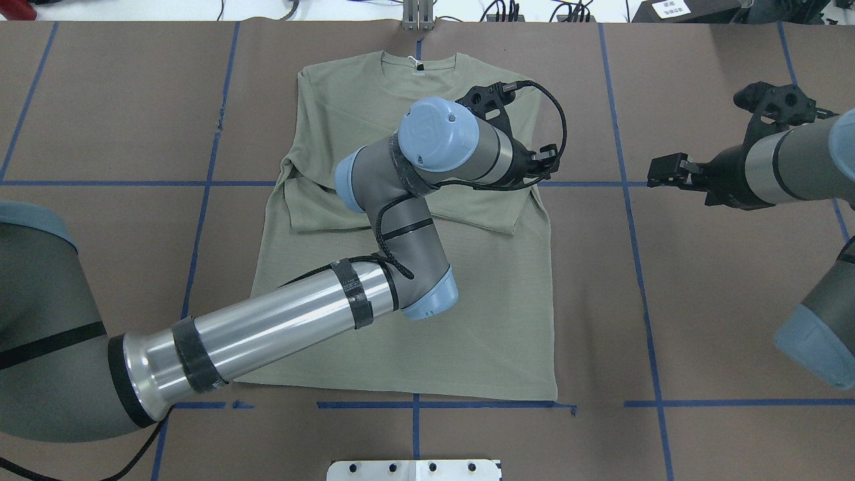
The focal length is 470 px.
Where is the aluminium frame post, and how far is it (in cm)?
(417, 15), 99.1 cm
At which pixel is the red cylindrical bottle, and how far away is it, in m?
(12, 10), 1.120 m
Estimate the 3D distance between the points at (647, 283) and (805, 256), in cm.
30.5
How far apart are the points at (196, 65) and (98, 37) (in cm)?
24.7
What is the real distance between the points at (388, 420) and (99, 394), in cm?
42.8
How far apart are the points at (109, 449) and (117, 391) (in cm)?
41.6
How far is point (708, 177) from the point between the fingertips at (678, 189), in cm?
12.2
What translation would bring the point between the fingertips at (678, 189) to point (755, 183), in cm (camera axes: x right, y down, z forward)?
-1.8, 1.4, -18.5
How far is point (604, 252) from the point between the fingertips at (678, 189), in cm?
20.4
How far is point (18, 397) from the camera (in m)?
0.40
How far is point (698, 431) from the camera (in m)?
0.75
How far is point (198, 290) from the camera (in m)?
0.82
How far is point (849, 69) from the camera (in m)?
1.01
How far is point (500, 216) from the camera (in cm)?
87.2
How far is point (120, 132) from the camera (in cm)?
93.2
